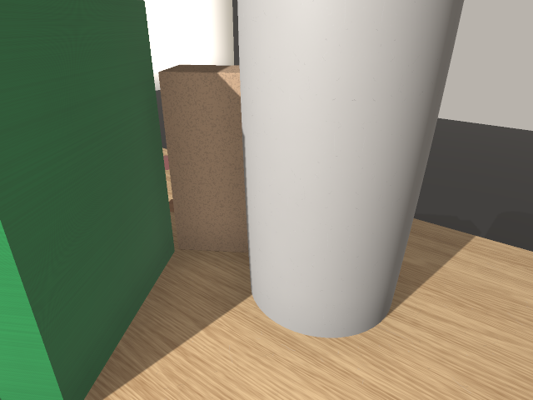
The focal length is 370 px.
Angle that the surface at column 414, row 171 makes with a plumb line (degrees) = 2
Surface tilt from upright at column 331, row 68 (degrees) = 1
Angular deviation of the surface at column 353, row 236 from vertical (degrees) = 2
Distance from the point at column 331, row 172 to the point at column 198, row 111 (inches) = 6
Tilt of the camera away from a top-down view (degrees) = 64
